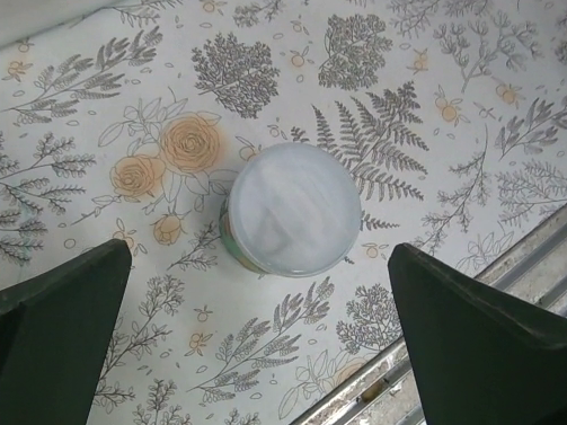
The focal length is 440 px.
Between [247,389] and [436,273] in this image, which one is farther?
[247,389]

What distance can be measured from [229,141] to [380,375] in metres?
0.182

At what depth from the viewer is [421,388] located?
0.419ft

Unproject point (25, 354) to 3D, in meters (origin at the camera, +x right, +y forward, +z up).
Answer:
(-0.053, 0.087, -0.029)

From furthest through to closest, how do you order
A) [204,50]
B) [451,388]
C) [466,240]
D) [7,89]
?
[466,240]
[204,50]
[7,89]
[451,388]

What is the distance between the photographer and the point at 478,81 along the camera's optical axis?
0.345m

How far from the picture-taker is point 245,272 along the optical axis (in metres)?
0.279

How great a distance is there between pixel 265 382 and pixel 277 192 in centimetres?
12.6

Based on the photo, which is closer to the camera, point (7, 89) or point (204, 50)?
point (7, 89)

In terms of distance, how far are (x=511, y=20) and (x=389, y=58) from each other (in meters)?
0.123

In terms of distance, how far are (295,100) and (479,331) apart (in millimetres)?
238

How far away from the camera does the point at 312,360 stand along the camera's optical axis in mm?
281

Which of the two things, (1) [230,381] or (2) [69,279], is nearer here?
(2) [69,279]

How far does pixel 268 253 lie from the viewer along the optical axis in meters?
0.215

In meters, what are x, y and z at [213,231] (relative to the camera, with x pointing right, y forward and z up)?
(-0.044, 0.277, -0.012)

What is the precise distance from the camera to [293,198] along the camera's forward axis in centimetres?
22.0

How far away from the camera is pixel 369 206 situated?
12.05 inches

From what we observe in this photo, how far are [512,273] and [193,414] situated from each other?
24.2 centimetres

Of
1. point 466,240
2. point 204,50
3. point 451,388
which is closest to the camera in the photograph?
point 451,388

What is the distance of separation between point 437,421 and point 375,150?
223 millimetres

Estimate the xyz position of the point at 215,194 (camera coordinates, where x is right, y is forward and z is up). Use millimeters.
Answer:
(-44, 281, 12)

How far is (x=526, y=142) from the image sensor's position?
348 mm

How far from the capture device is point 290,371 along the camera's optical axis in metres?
0.276
